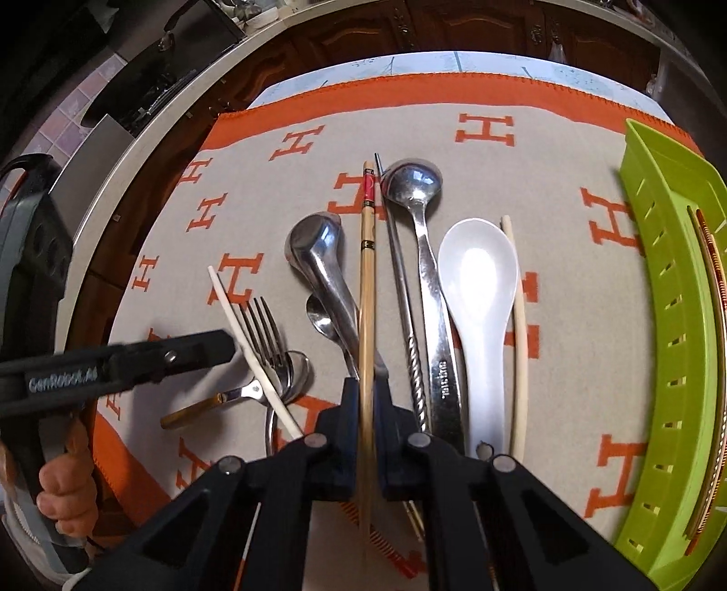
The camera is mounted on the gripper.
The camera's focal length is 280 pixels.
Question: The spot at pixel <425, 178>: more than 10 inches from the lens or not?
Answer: nope

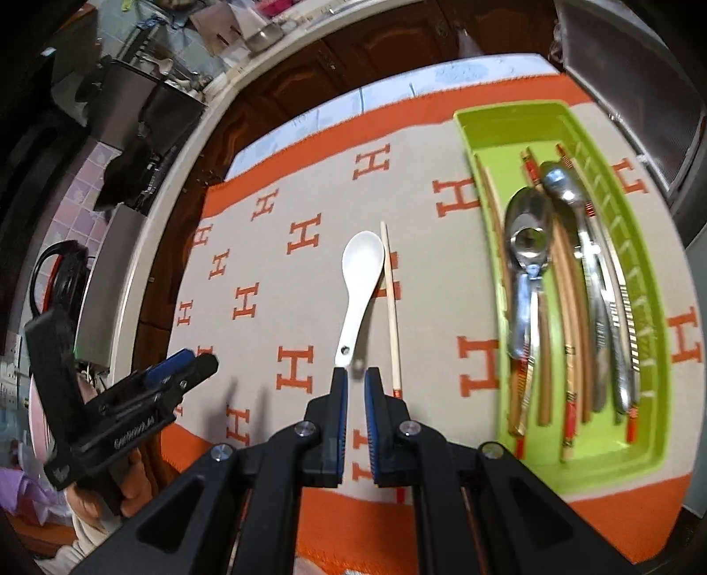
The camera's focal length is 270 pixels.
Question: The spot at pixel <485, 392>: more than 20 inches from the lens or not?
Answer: nope

